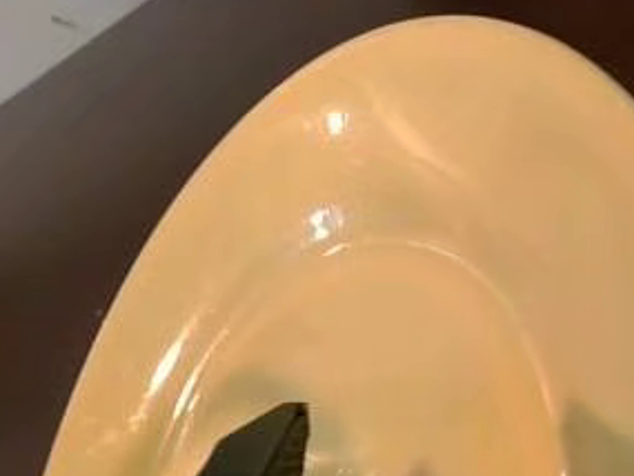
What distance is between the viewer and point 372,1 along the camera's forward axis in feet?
1.322

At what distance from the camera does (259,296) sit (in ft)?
0.657

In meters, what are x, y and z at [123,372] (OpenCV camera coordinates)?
(-0.046, 0.033, 0.220)

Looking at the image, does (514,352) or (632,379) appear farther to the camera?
(514,352)

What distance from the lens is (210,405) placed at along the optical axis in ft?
0.675

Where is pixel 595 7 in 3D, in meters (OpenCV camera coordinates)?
(0.089, -0.074, 0.287)

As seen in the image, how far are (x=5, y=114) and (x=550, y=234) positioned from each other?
0.778 m

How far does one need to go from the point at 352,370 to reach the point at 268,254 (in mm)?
43

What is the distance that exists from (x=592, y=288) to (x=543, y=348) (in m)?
0.015

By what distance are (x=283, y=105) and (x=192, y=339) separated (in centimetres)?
6.1

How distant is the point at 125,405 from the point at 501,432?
11.7cm

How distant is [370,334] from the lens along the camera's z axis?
0.163 metres

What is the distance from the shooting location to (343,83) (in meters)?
0.173

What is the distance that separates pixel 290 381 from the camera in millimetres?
181

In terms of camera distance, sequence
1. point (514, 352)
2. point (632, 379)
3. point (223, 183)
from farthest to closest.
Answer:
point (223, 183)
point (514, 352)
point (632, 379)

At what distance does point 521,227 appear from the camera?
12.6 centimetres

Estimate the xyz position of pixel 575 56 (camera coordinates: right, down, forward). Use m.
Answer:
(0.032, -0.022, 0.109)

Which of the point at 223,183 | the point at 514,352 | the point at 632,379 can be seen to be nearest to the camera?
the point at 632,379

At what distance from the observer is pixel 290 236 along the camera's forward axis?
19.2 cm

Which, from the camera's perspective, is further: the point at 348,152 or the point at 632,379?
the point at 348,152

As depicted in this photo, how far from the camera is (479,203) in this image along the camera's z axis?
0.138m
